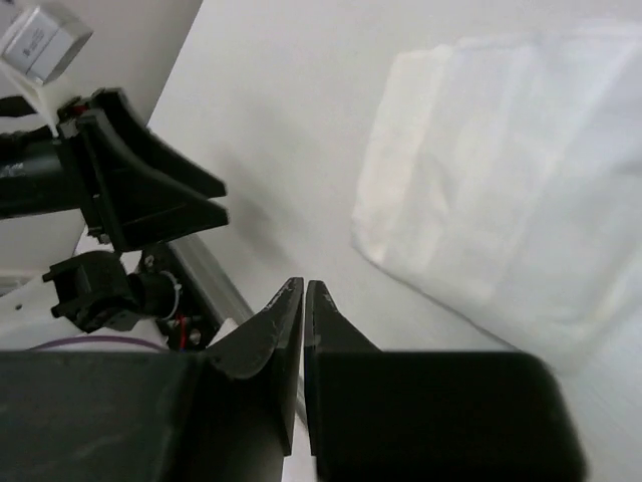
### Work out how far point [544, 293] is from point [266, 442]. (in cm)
A straight line from point [544, 293] to point [266, 442] would be 24.6 centimetres long.

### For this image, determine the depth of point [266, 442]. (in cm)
Point [266, 442] sits 7.8 centimetres from the camera.

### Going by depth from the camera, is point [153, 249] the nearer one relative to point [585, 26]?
Nope

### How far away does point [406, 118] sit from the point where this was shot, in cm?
Judging by eye, point [406, 118] is 35.3 centimetres from the camera.

